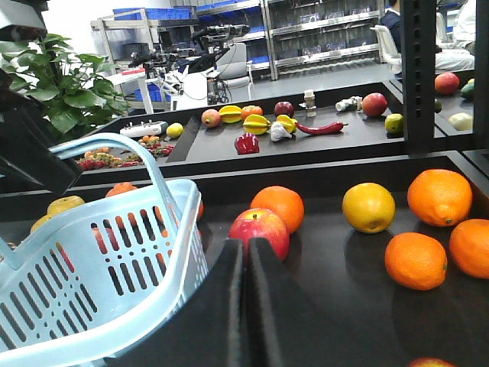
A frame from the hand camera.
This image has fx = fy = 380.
Distance from the end of the fingers to the basket at <140, 316>, please. In millimeters, please. Leave out the unit. -> 182
